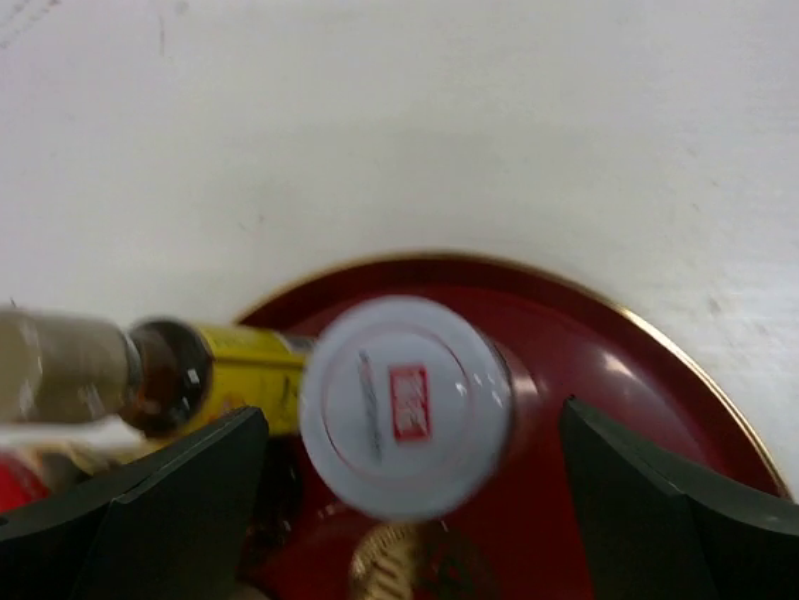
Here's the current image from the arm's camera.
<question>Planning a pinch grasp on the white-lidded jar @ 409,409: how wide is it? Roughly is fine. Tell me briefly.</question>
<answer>The breadth of the white-lidded jar @ 409,409 is about 62 millimetres.</answer>
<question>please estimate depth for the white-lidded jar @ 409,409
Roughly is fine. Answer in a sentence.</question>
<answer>The camera is separated from the white-lidded jar @ 409,409 by 156 millimetres.</answer>
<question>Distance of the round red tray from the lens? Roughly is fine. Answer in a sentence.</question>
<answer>Relative to the camera, the round red tray sits at a depth of 236 millimetres.</answer>
